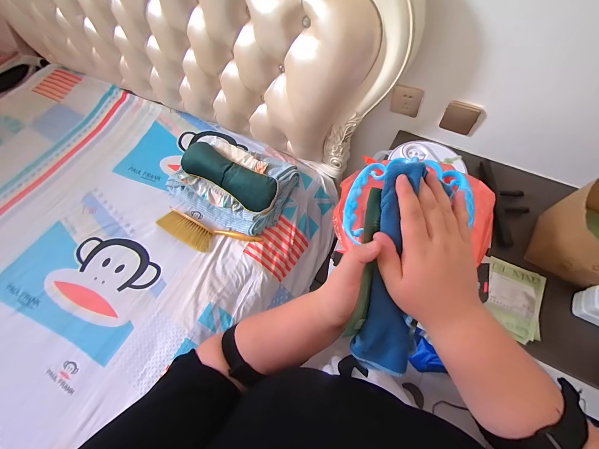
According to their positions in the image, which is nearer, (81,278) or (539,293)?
(539,293)

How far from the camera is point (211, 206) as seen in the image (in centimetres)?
106.3

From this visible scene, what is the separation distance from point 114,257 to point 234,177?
52.7cm

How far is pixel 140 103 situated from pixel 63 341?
1.13m

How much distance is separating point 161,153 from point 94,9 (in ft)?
1.85

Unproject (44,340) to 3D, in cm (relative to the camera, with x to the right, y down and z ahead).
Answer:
(-78.2, 35.6, 83.3)

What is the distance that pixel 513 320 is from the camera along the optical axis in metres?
0.58

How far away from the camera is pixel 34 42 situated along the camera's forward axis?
1.53 metres

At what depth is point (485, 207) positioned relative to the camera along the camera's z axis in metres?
0.54

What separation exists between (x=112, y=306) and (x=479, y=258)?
3.431 ft

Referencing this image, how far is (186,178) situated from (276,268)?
0.52 metres

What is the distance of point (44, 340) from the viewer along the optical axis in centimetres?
83.1

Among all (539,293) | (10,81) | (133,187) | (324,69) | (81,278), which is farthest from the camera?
(10,81)

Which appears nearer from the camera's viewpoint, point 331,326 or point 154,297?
point 331,326

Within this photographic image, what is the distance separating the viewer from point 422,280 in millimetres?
257

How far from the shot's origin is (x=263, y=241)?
987mm

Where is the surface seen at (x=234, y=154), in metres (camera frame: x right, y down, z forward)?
(-0.262, -0.285, 1.098)

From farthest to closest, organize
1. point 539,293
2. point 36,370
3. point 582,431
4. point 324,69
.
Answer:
point 36,370
point 324,69
point 539,293
point 582,431

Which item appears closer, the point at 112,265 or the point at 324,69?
the point at 324,69

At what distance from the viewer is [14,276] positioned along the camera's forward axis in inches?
38.08

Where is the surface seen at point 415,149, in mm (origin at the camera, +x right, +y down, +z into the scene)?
(322, -206, 751)

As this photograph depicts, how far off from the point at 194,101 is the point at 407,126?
2.906 feet

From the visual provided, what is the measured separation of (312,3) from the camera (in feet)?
2.07
